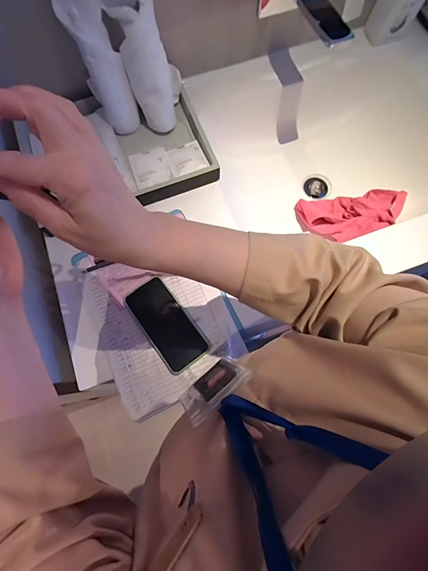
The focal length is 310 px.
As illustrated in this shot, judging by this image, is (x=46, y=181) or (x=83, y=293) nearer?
(x=46, y=181)

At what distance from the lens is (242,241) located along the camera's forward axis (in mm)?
280

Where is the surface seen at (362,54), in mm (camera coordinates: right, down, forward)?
(350, -545, 725)

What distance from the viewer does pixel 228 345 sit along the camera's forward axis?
502 millimetres

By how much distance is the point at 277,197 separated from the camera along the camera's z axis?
88.4cm

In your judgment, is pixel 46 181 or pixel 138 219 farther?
pixel 138 219

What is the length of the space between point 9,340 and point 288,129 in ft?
2.580

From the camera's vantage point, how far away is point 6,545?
0.744 ft

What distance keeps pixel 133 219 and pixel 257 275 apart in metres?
0.120

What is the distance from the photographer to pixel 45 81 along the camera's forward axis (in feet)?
1.890

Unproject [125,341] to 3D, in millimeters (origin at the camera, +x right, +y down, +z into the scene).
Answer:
(-151, 95, 521)

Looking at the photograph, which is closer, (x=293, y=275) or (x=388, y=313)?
(x=388, y=313)

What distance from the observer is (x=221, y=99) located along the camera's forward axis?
0.769 m

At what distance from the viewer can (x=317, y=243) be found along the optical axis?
0.302m

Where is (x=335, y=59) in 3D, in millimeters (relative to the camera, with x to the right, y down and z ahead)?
(271, -502, 684)

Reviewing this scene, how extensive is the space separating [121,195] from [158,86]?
1.421ft

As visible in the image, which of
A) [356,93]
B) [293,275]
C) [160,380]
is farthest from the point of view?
[356,93]

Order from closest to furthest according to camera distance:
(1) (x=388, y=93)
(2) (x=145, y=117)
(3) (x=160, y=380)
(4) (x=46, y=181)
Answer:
(4) (x=46, y=181), (3) (x=160, y=380), (2) (x=145, y=117), (1) (x=388, y=93)

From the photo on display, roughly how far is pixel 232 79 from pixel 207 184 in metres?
0.326

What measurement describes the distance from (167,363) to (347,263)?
333 mm

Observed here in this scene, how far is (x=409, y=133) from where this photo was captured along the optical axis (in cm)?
80.8

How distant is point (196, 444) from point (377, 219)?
0.588m

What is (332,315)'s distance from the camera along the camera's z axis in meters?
0.271
